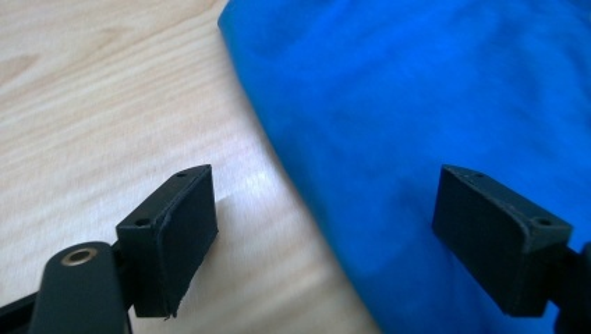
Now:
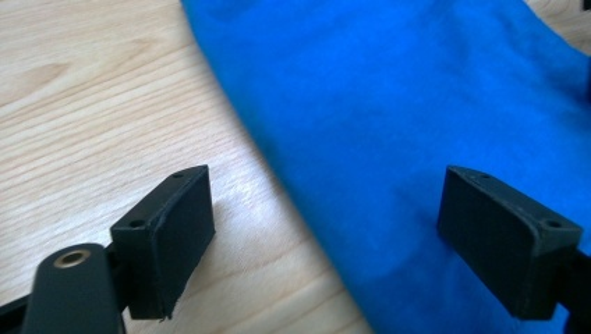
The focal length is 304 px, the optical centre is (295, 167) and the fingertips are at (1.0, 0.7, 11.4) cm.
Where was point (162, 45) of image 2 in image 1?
[132, 33]
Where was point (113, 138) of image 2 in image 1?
[86, 129]
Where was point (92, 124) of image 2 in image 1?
[61, 116]
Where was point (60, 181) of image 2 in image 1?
[31, 174]
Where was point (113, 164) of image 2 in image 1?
[89, 156]
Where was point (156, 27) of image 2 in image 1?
[126, 15]
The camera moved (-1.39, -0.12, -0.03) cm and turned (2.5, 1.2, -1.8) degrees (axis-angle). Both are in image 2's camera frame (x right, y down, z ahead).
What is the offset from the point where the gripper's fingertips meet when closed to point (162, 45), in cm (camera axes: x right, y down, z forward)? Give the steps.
Match in image 1: (132, 33)
Lens distortion: small
Without the rotation = (132, 33) rotated by (-2.5, -1.2, 1.8) degrees = (131, 42)
Shift in x = 131 - 162 = -31 px
Pixels from centre = 131 - 295 = -164 px
Depth = (focal length * move right - pixels from centre * move ahead) / shift = (304 * (-1.39) - (-164) * (-0.03)) / (-31) = (-422.56 - 4.92) / (-31) = -427.48 / (-31) = 13.8 cm
Right of the camera = (x - centre x) * depth / focal length = (162 - 295) * 13.8 / 304 = -6.0 cm
Down from the camera = (y - centre y) * depth / focal length = (45 - 167) * 13.8 / 304 = -5.5 cm
Offset = (right, down, depth) - fingertips = (-6.0, -5.5, 13.8) - (1.0, 0.7, 11.4) = (-7.0, -6.2, 2.4) cm
Between the fingers? no
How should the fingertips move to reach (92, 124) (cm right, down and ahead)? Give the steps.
Match in image 1: (61, 116)
Lens distortion: small
Without the rotation = (61, 116) rotated by (-2.5, -1.2, 1.8) degrees = (54, 121)
Shift in x = 54 - 92 = -38 px
Pixels from centre = 54 - 295 = -241 px
Depth = (focal length * move right - pixels from centre * move ahead) / shift = (304 * (-1.39) - (-241) * (-0.03)) / (-38) = (-422.56 - 7.23) / (-38) = -429.79 / (-38) = 11.3 cm
Right of the camera = (x - centre x) * depth / focal length = (92 - 295) * 11.3 / 304 = -7.5 cm
Down from the camera = (y - centre y) * depth / focal length = (124 - 167) * 11.3 / 304 = -1.6 cm
Offset = (right, down, depth) - fingertips = (-7.5, -1.6, 11.3) - (1.0, 0.7, 11.4) = (-8.5, -2.3, -0.1) cm
Between the fingers? no
